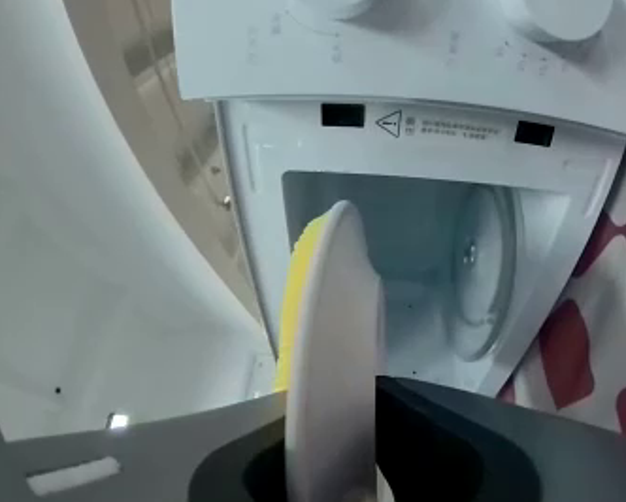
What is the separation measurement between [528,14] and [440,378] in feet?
1.205

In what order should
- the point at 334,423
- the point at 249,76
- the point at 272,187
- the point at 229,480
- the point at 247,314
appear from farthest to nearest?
the point at 247,314 > the point at 272,187 > the point at 249,76 > the point at 334,423 > the point at 229,480

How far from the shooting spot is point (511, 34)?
71mm

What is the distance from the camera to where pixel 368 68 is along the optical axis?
9.5 cm

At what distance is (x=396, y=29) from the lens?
0.082 m

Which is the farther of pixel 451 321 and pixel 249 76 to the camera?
pixel 451 321

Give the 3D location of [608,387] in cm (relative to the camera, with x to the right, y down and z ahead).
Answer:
(18.9, 9.8, 11.8)

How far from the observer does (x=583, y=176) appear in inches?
4.52

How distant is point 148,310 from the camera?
3022mm

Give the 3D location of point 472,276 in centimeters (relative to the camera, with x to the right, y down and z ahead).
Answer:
(18.7, 3.3, 30.4)

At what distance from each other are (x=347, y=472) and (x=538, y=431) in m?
0.060

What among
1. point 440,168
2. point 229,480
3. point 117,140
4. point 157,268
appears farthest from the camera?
point 157,268

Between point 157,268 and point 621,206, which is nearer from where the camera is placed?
point 621,206

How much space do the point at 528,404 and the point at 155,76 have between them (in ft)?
10.838

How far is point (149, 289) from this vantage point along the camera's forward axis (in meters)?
2.591

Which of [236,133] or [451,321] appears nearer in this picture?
[236,133]

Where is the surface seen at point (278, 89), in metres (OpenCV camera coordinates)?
(-0.016, -0.066, 0.109)

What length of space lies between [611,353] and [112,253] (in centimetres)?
272.9

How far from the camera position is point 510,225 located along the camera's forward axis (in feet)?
0.680

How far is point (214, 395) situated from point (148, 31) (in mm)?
3574

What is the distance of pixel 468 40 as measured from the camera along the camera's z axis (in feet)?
0.254

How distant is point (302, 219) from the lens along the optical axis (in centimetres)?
20.2

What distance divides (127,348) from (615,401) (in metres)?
3.459
